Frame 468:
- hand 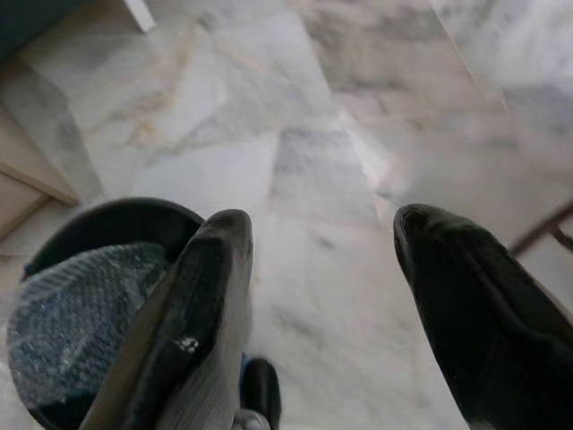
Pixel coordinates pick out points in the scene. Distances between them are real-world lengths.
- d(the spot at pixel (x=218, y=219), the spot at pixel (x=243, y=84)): 787 mm
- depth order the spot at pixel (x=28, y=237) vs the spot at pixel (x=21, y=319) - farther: The spot at pixel (x=28, y=237)
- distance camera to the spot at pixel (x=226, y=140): 781 mm
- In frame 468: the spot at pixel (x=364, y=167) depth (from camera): 742 mm
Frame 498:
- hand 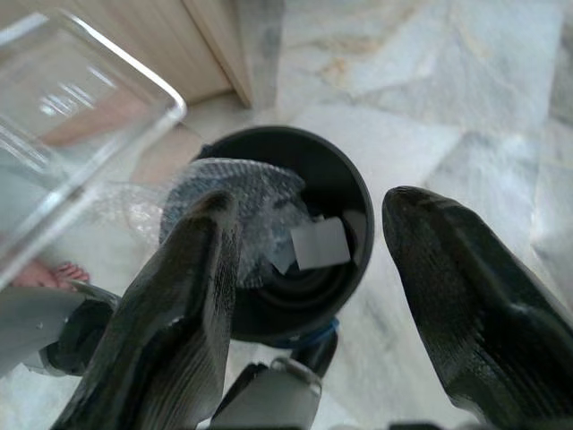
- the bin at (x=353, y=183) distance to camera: 455 mm
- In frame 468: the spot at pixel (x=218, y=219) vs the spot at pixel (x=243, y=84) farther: The spot at pixel (x=243, y=84)
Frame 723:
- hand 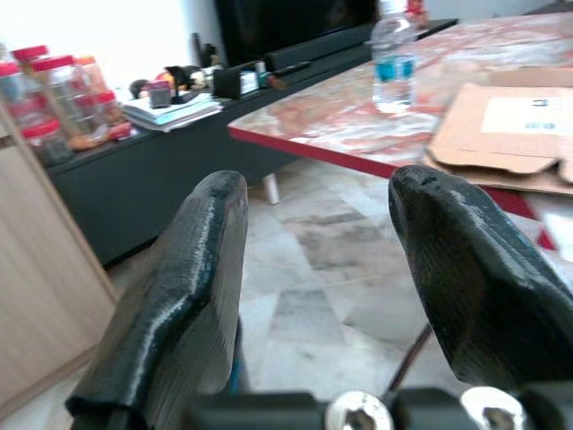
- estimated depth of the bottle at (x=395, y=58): 446 mm
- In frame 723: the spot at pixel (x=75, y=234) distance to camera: 906 mm
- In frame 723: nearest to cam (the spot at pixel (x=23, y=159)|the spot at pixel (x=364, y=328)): The spot at pixel (x=23, y=159)
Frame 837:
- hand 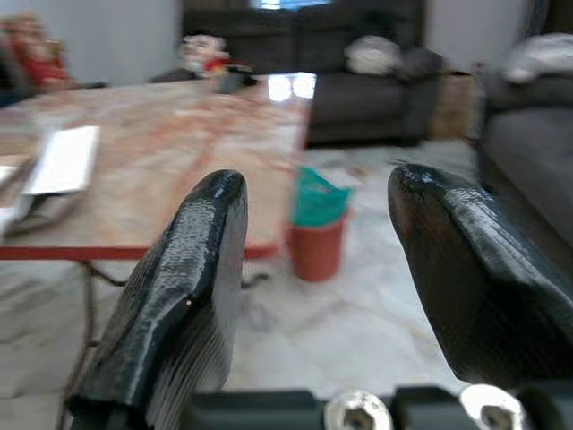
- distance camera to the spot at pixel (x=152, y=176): 488 mm
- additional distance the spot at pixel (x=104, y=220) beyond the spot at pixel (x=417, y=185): 321 mm
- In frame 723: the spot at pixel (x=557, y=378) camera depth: 61 mm
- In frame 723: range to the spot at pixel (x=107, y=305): 1017 mm
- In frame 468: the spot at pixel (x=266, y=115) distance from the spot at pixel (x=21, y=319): 559 mm
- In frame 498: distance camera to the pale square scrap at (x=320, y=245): 641 mm
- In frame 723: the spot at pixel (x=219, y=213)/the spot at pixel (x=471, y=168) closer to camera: The spot at pixel (x=219, y=213)
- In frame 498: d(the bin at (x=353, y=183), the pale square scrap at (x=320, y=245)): 211 mm
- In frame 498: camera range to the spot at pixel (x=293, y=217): 643 mm
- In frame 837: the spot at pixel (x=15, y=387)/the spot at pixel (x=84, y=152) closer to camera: The spot at pixel (x=84, y=152)
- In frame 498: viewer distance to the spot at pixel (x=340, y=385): 648 mm
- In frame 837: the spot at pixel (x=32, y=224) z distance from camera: 385 mm
